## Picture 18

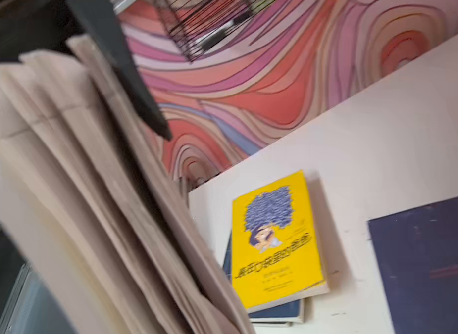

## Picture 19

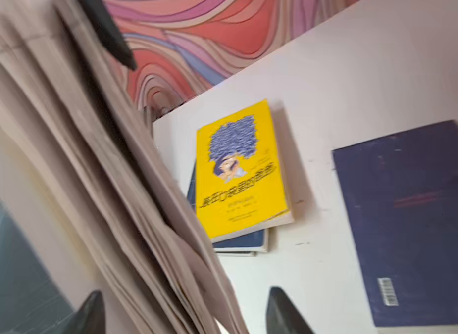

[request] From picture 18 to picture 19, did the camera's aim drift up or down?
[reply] down
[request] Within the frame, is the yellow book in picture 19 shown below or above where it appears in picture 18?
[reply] above
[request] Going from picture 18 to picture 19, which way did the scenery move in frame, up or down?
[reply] up
